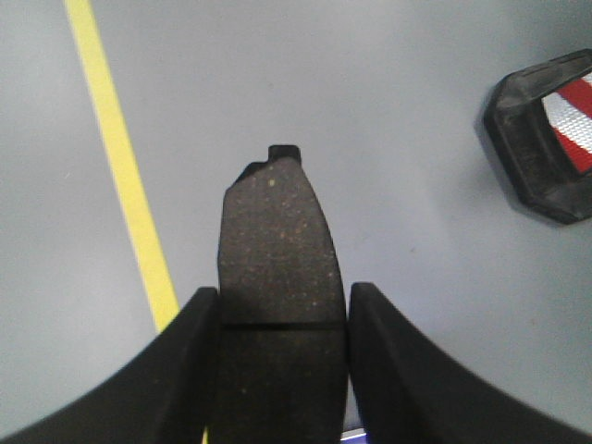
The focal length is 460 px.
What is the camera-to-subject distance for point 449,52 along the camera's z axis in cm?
115.3

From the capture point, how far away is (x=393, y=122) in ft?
3.626

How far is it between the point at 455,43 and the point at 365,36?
0.228 metres

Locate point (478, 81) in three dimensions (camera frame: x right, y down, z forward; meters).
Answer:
(0.482, -0.296, 1.136)

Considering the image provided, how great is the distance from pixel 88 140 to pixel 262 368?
3.521 ft

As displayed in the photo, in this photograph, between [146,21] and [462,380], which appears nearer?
[462,380]

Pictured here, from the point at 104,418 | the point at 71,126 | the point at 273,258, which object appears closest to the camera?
the point at 104,418

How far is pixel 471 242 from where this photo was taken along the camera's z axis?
1.045 meters

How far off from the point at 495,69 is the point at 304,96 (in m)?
0.483

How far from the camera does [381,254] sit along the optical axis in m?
1.033

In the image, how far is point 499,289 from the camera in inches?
40.31

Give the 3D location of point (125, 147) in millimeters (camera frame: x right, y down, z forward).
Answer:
(-369, -125, 1065)

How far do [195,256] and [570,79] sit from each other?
84.1 centimetres

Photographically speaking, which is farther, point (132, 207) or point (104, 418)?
point (132, 207)

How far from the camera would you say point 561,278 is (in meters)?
1.033

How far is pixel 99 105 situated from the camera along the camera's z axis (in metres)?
1.086

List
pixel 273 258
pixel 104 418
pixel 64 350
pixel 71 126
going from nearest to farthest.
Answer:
pixel 104 418 < pixel 273 258 < pixel 64 350 < pixel 71 126

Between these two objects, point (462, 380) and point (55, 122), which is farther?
point (55, 122)

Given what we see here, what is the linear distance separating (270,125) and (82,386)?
0.679 m

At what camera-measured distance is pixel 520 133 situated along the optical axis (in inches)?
40.92

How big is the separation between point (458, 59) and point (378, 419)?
1208 millimetres

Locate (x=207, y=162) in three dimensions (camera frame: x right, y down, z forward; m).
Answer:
(-0.178, -0.091, 1.065)

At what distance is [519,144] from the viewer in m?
1.035
